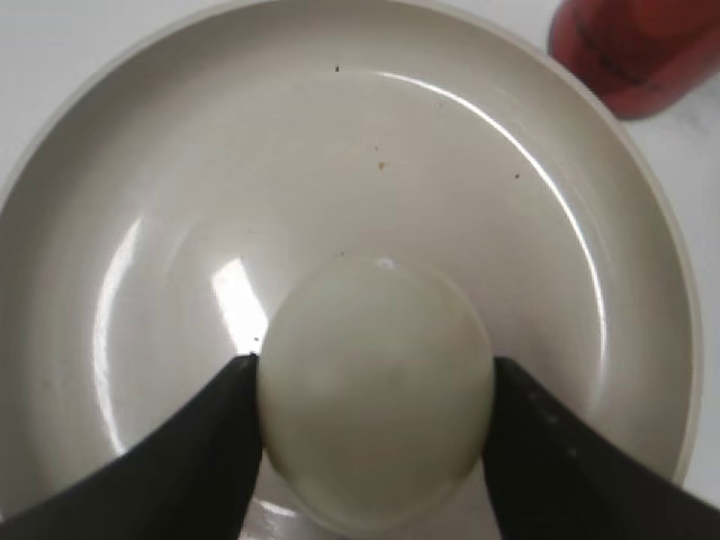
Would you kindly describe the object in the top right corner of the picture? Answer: A shiny red object, partly in view
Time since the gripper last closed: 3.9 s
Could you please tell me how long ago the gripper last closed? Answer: 3.9 s
The point seen at [378, 387] — depth? Answer: 9.6 centimetres
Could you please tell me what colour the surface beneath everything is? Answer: White or light grey
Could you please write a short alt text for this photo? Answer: A gripper's dark fingers hold a pale, rounded object over a beige dish.
